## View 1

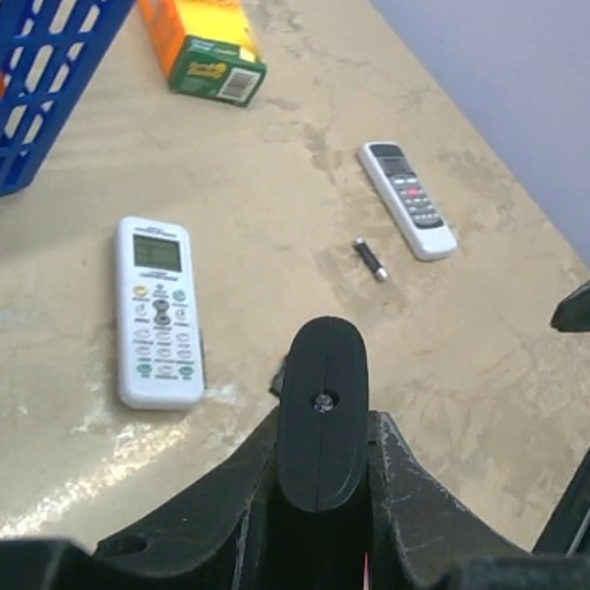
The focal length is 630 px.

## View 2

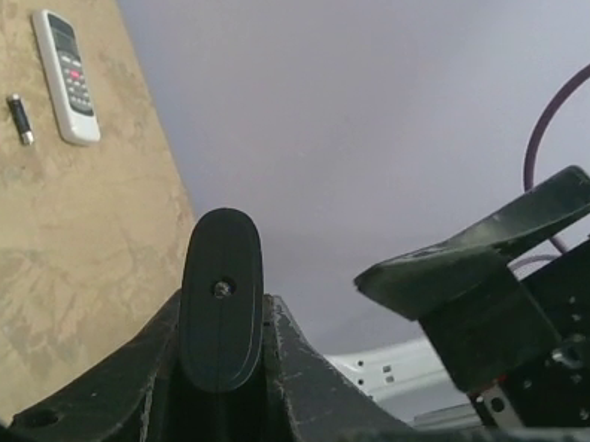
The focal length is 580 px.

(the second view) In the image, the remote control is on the left.
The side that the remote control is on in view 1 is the right.
